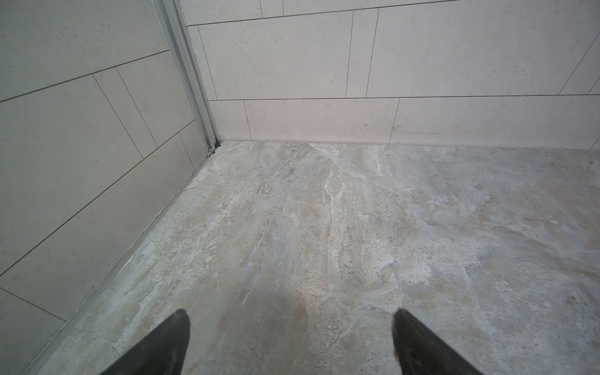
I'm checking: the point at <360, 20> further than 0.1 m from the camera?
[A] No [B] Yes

B

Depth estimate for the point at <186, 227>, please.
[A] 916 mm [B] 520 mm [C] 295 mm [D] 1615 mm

C

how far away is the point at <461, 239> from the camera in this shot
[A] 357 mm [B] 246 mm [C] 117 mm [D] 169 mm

B

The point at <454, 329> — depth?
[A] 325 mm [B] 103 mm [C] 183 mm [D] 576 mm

C

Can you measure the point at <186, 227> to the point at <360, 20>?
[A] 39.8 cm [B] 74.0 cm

A

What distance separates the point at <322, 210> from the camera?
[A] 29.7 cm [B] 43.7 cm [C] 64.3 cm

A

